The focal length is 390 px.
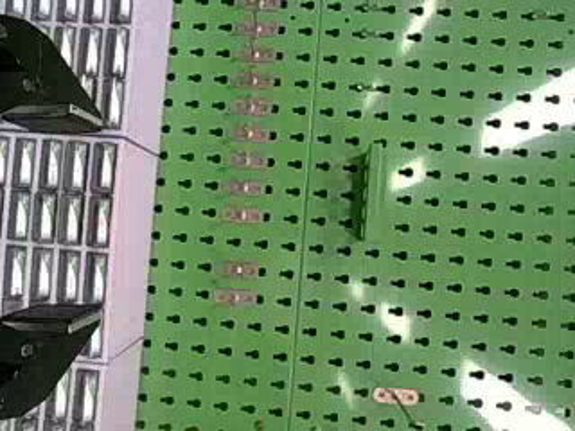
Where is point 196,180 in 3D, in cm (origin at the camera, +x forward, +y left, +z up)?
(70.5, 16.7, 6.4)

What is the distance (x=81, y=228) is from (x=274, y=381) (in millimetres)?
416

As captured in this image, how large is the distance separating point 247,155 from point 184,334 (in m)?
0.346

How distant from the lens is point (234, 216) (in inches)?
27.58

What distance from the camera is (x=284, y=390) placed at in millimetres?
688

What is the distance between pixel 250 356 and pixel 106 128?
46.1cm

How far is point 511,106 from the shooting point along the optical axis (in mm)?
706

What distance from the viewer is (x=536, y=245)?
2.283 feet

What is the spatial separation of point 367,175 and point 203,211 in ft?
0.970

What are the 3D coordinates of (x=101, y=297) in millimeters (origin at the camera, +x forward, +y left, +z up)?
(548, 270, -119)

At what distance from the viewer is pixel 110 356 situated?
566 mm

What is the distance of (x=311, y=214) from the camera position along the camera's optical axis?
2.302 feet

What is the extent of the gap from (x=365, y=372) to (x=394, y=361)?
5.4 centimetres

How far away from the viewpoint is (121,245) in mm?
576

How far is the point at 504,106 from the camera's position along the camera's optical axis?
70.7cm

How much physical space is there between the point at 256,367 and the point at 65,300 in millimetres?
338

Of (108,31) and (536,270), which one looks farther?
(536,270)

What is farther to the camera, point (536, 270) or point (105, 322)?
point (536, 270)

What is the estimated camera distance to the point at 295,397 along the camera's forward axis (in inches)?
27.07

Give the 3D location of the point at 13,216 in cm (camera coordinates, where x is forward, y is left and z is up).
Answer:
(54.7, 40.3, -0.1)

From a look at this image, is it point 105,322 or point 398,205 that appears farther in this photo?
point 398,205
